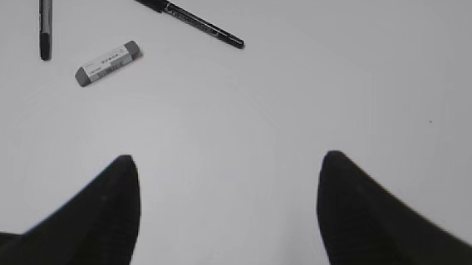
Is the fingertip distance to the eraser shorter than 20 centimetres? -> No
